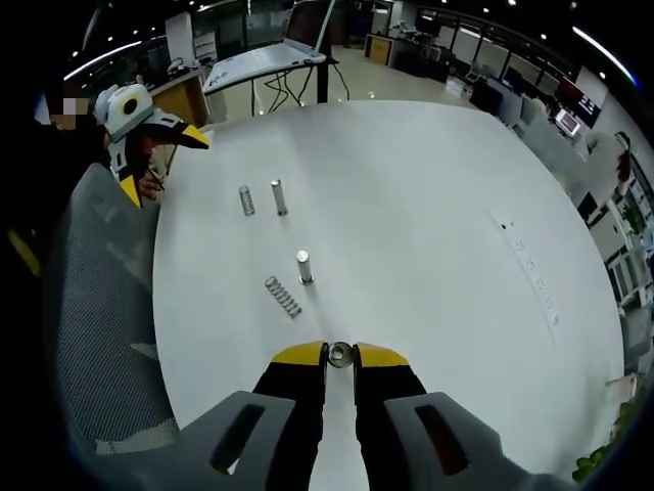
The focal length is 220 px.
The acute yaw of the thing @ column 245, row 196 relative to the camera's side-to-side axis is 66°.
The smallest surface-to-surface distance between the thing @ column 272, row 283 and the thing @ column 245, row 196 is 105 mm.
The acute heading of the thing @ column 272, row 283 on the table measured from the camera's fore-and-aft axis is 44°.
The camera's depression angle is 60°.
